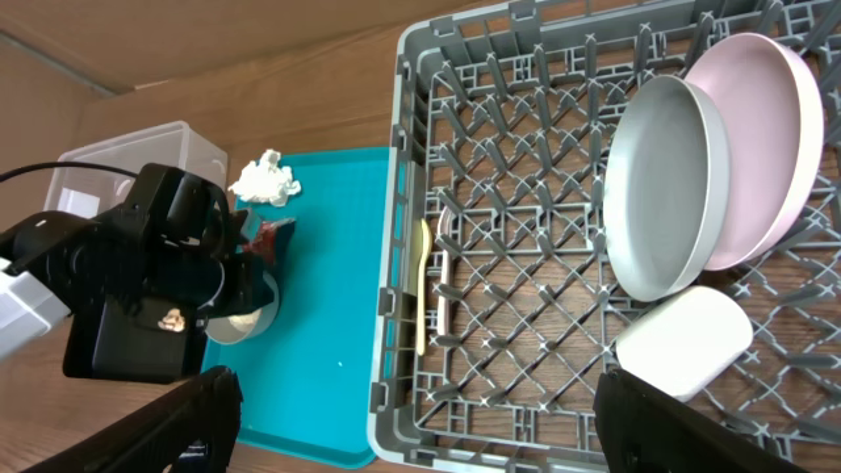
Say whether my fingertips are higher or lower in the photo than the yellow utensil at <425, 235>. Lower
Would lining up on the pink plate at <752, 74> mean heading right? Yes
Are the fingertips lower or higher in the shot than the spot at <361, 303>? Lower
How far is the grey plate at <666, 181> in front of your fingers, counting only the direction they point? 27.8 cm
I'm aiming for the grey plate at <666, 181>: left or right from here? Right
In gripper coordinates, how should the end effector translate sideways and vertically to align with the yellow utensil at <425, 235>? Right by 0.7 cm; down by 14.1 cm
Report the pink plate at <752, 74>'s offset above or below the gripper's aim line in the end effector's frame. Up by 4.9 cm
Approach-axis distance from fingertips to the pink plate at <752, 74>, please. 27.1 cm
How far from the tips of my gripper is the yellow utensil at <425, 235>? 41.4 cm
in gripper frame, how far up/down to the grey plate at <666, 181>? Down by 3.8 cm
